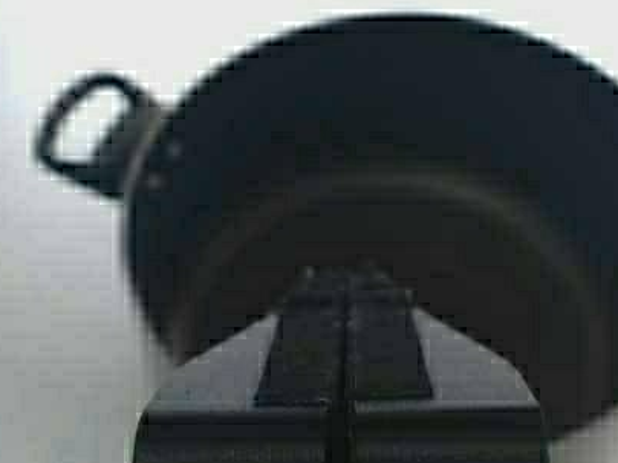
the spot at (x=598, y=443) z distance from camera: 0.541 meters.
the spot at (x=260, y=156) depth: 0.594 meters.
the spot at (x=112, y=52) range from camera: 0.727 meters.
